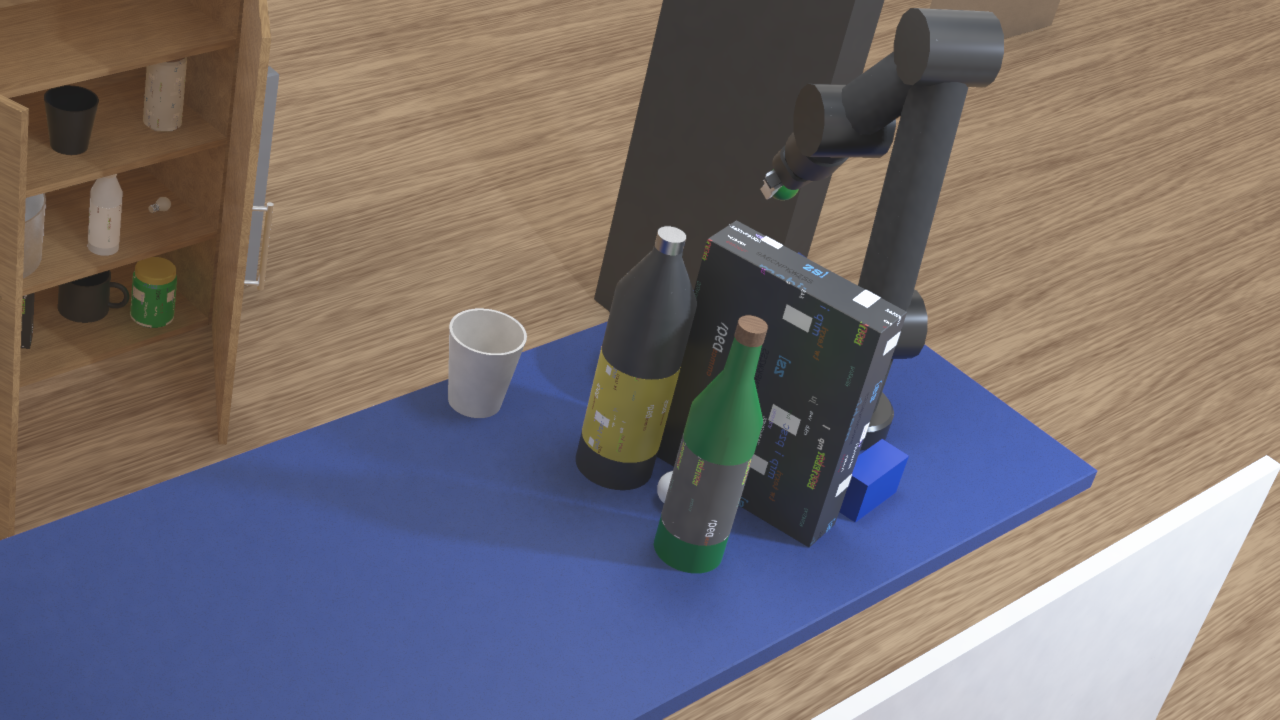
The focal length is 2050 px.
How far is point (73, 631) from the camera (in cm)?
192.8
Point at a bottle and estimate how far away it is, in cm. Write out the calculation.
Location: (638, 367)
Edge pixels: (601, 348), (680, 367)
Apparent span = √((680 - 601)² + (367 - 348)²) = 81 px
Real span ≈ 8.6 cm
Distance from the camera = focal length × real span / apparent span = 2050 × 8.6 / 81 = 217.7 cm
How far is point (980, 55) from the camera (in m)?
2.166
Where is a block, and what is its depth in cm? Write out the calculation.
Location: (873, 479)
Edge pixels: (861, 517), (888, 443)
Apparent span = √((888 - 861)² + (517 - 443)²) = 79 px
Real span ≈ 9.2 cm
Distance from the camera = focal length × real span / apparent span = 2050 × 9.2 / 79 = 238.7 cm
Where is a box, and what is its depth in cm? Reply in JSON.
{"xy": [795, 374], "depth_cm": 216.2}
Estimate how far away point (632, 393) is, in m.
2.184
